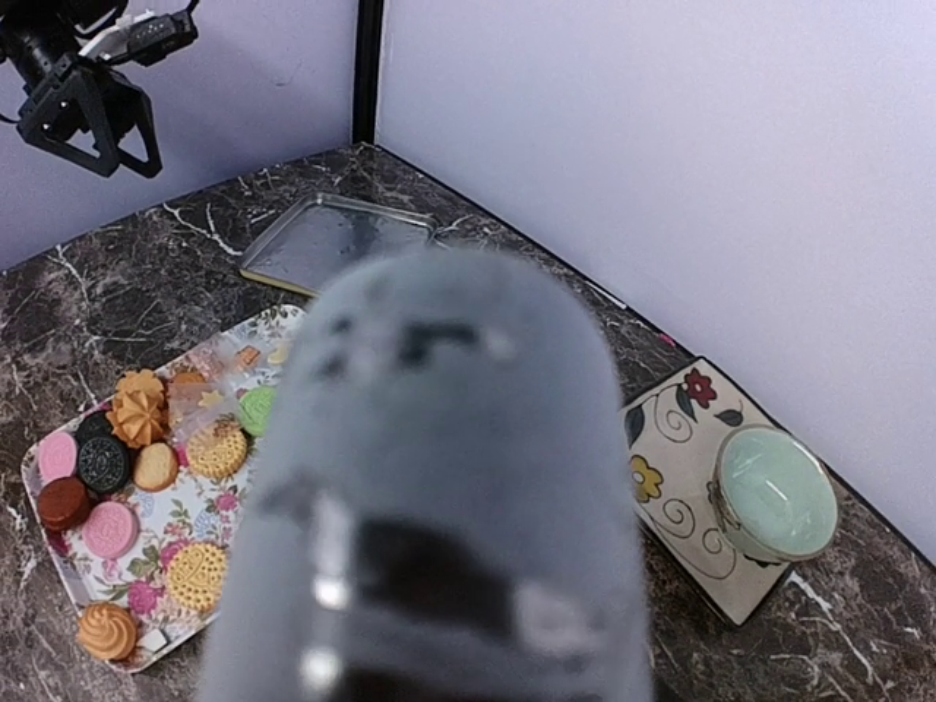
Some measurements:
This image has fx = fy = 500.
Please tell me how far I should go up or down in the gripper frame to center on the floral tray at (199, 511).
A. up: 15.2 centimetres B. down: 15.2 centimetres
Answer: B
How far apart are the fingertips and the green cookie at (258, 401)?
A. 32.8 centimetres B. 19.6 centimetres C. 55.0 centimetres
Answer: A
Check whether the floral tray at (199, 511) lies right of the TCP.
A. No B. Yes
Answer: A
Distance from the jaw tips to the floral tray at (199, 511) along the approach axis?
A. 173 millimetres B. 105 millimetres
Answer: A
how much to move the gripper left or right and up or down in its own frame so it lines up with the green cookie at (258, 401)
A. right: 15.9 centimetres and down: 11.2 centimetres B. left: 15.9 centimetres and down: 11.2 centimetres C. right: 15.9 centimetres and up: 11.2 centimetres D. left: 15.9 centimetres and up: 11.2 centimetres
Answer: B
